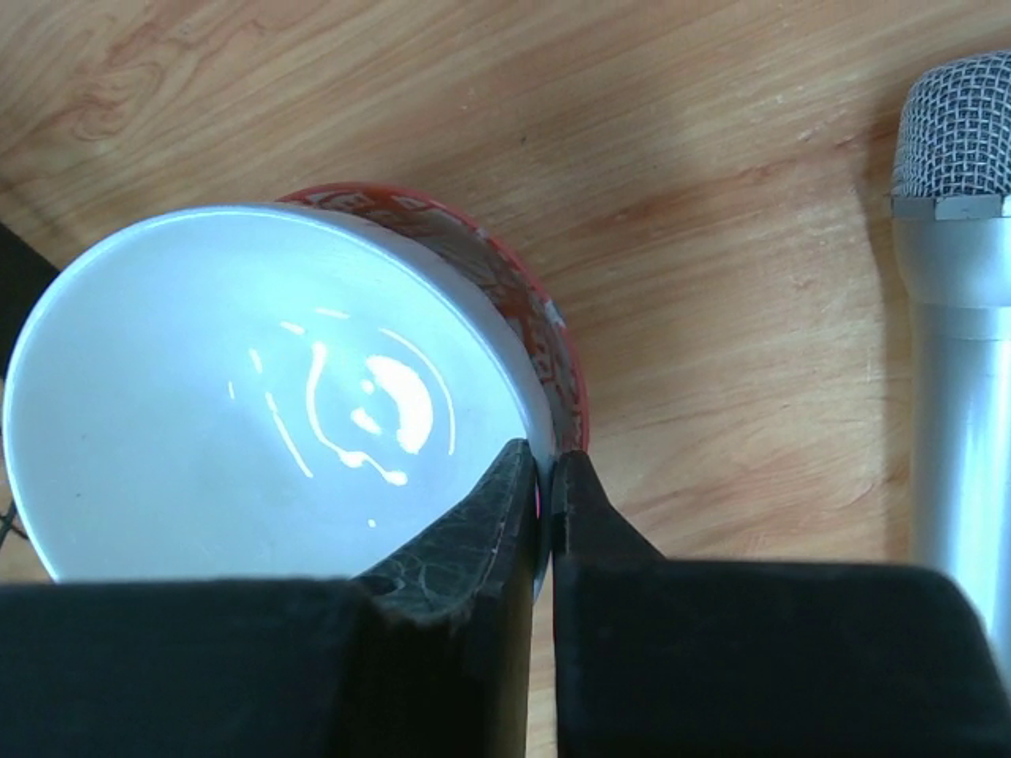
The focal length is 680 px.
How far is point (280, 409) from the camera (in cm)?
18.0
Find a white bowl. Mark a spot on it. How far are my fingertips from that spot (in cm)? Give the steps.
Where the fingertips would meet: pixel (547, 457), depth ≈ 14.9 cm
White bowl: pixel (272, 386), depth ≈ 17.7 cm
Forward = object depth - fingertip depth = 17.7 - 14.9 = 2.8 cm
Right of the fingertips ≈ -7.3 cm
Down from the fingertips ≈ -1.5 cm
Distance = √(forward² + right² + down²) = √(2.8² + (-7.3)² + (-1.5)²) = 8.0 cm
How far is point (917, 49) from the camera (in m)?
0.180
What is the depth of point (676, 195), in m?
0.203
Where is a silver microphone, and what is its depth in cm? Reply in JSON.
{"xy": [1007, 185], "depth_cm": 14.3}
